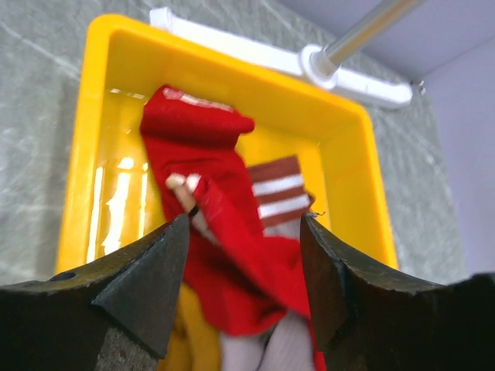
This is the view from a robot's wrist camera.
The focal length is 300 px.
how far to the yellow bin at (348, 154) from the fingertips About 18.9 centimetres
